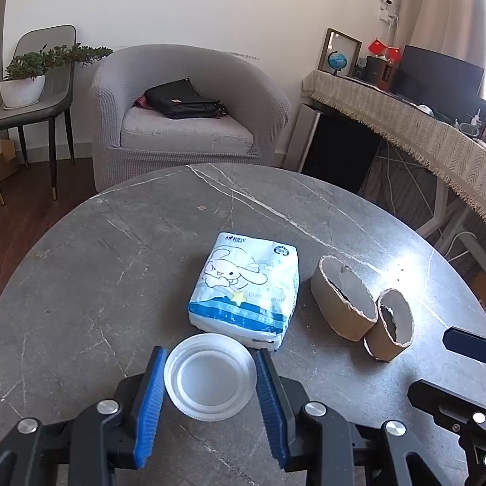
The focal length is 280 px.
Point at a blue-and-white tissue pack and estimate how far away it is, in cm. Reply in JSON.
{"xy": [247, 292], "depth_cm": 15.1}
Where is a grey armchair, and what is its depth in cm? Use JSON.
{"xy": [185, 120], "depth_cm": 92.5}
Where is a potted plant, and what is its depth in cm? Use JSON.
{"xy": [24, 81], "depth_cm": 72.1}
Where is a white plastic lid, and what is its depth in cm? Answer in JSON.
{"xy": [213, 388], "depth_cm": 11.8}
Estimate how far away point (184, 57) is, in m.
1.00
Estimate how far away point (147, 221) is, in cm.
21.7
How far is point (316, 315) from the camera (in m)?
0.18
